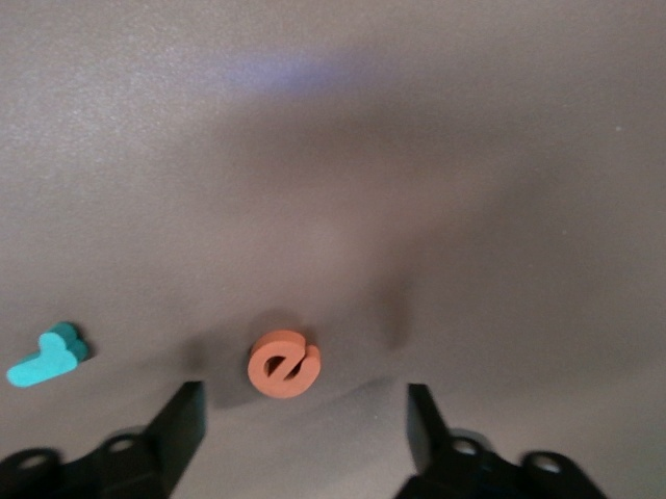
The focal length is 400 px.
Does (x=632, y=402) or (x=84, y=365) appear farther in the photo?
(x=632, y=402)

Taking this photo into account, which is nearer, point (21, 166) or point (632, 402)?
point (21, 166)

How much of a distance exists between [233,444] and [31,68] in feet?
0.50

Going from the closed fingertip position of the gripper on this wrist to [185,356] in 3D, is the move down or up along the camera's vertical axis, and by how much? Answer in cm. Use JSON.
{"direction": "up", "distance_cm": 2.0}

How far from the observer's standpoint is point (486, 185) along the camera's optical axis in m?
0.14

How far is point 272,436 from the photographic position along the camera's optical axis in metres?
0.17

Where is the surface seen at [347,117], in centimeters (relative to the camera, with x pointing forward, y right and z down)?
(12.9, 0.4, -4.3)

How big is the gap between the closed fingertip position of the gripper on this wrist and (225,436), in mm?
39

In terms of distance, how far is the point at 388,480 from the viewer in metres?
0.18

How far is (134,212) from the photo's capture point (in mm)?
133

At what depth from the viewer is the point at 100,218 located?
13.3 cm

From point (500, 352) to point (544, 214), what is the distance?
5.8cm

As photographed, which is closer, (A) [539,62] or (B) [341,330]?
(A) [539,62]

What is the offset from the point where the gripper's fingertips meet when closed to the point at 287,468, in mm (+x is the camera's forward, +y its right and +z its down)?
(10, -10, 35)

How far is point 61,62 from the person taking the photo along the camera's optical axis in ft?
0.39

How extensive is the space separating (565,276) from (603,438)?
88 mm

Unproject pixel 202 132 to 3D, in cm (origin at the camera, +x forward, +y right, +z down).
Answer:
(12.7, -4.2, -3.8)

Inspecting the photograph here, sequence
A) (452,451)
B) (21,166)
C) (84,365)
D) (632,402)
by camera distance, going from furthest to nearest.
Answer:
(632,402)
(84,365)
(21,166)
(452,451)

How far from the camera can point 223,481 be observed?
6.83 inches

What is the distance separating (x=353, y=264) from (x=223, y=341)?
0.06m

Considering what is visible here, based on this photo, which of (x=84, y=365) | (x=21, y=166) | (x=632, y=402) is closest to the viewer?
(x=21, y=166)

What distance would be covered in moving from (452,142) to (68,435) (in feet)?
0.60

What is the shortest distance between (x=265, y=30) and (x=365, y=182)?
0.181ft

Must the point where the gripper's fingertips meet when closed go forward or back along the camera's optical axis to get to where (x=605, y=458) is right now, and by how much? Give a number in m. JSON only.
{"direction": "forward", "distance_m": 0.023}

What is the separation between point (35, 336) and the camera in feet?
0.48

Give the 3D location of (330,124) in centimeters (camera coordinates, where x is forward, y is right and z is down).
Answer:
(12.9, -0.2, -4.1)

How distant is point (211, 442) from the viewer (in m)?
0.17
